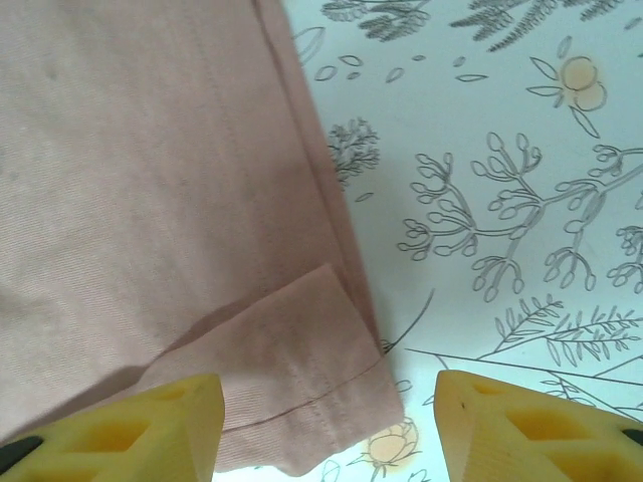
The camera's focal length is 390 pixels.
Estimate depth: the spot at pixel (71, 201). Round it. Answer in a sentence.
In camera coordinates, the spot at pixel (71, 201) has a depth of 0.13 metres.
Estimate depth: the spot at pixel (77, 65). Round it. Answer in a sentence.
In camera coordinates, the spot at pixel (77, 65) has a depth of 0.12 metres.
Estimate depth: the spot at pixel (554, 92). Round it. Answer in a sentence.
In camera coordinates, the spot at pixel (554, 92) has a depth of 0.12 metres.
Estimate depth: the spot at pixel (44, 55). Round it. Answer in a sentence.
In camera coordinates, the spot at pixel (44, 55) has a depth of 0.12 metres.
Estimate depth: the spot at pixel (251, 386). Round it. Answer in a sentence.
In camera coordinates, the spot at pixel (251, 386) has a depth of 0.12 metres.
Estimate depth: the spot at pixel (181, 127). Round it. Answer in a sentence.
In camera coordinates, the spot at pixel (181, 127) has a depth of 0.12 metres.
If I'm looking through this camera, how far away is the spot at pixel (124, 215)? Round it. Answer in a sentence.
The distance between the lens and the spot at pixel (124, 215) is 0.13 metres.
